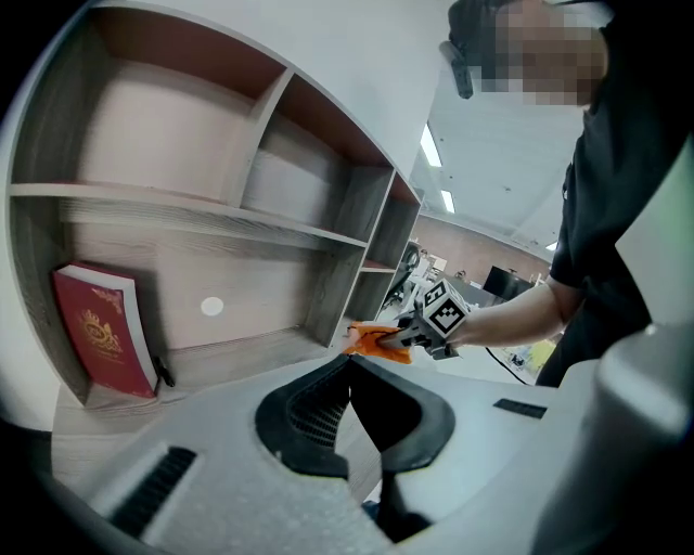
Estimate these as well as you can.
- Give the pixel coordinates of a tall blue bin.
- I don't see the tall blue bin anywhere in the frame.
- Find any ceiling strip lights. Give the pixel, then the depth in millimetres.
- (429, 147), 1670 millimetres
